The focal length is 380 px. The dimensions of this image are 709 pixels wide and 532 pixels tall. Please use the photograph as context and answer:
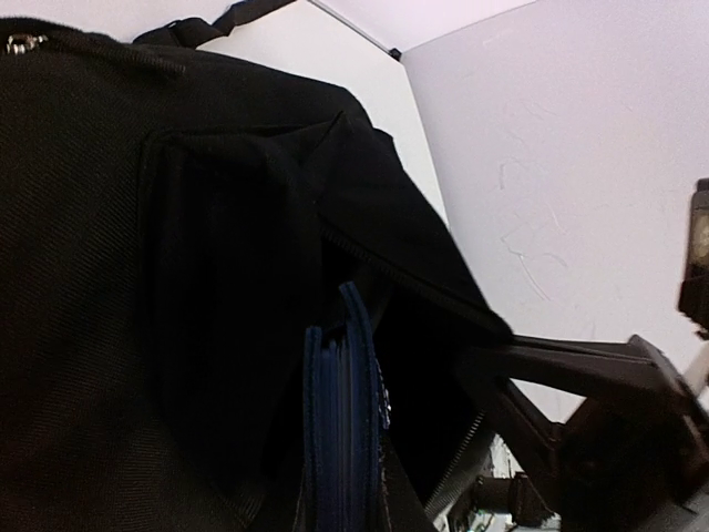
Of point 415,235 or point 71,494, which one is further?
point 415,235

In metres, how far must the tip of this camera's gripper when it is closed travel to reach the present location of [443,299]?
0.06

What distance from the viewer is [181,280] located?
0.10 metres

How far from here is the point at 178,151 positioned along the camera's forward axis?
10.2 cm

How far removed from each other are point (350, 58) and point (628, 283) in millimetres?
564

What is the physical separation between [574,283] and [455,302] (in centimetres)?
56.0

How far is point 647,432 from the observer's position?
0.08 meters

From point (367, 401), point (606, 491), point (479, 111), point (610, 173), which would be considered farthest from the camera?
point (479, 111)

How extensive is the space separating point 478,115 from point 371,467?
2.232 ft

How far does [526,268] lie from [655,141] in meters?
0.32

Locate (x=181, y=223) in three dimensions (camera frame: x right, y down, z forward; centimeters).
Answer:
(-4.7, -1.0, 10.2)

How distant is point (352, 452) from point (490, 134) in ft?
2.18

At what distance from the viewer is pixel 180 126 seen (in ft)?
0.35

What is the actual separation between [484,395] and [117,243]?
0.13 m

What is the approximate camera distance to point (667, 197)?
45.2 centimetres

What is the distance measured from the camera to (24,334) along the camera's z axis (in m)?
0.07

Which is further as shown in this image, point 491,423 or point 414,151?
point 414,151

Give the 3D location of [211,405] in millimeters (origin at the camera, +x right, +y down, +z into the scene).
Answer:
(-43, 47, 110)

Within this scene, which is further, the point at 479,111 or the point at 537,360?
the point at 479,111

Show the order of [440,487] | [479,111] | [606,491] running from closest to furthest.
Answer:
1. [606,491]
2. [440,487]
3. [479,111]

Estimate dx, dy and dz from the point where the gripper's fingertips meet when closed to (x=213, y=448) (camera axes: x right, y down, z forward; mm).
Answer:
(-45, 12, 17)

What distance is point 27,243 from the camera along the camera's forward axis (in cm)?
7.3

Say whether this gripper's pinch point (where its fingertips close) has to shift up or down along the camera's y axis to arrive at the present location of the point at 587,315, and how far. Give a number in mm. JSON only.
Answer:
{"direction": "down", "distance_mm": 44}

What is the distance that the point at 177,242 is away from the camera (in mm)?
101

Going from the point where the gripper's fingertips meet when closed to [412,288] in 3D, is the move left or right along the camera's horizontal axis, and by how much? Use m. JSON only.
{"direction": "right", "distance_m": 0.022}

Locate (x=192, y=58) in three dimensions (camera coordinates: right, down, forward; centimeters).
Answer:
(-5.6, -7.4, 11.8)

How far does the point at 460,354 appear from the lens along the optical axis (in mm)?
135
